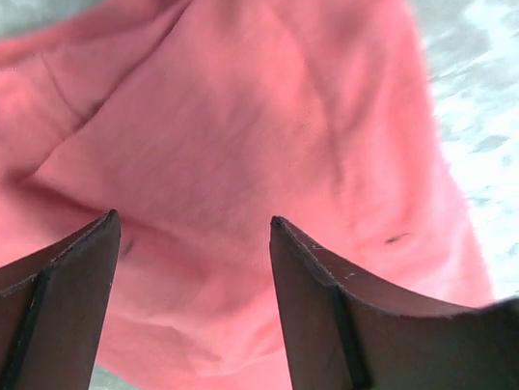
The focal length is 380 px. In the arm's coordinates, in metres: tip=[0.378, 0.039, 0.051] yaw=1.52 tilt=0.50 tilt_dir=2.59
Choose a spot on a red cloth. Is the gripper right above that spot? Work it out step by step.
Red cloth: pixel (243, 86)
Spot straight below the gripper: (177, 180)
Gap right in the picture: about 0.031 m
Gap up in the picture: about 0.046 m
Picture right, in the arm's axes = (cos(yaw), sin(yaw)) = (cos(1.52), sin(1.52)) = (0.051, 0.999)
Picture up, in the arm's axes = (-sin(yaw), cos(yaw)) = (-0.999, 0.051)
Move = gap right * picture right + gap up * picture up = 0.031 * (0.051, 0.999) + 0.046 * (-0.999, 0.051) = (-0.044, 0.033) m
Target = tip + move = (0.378, 0.039) + (-0.044, 0.033) = (0.334, 0.072) m
Length of the move = sqrt((-0.044)^2 + 0.033^2) = 0.055 m
Lined up (within 0.02 m)? 0.055 >= 0.02, so no
